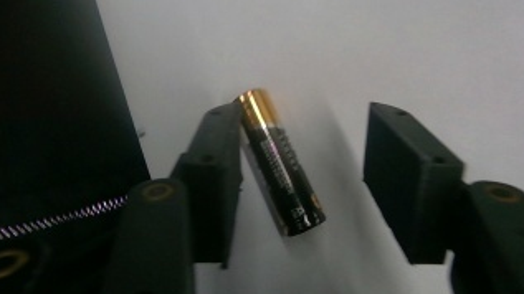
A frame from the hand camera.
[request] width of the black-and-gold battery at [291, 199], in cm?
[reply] 1.2 cm
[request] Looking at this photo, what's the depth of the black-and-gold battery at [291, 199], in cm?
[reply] 11.7 cm
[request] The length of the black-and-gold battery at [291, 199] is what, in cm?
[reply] 5.0 cm
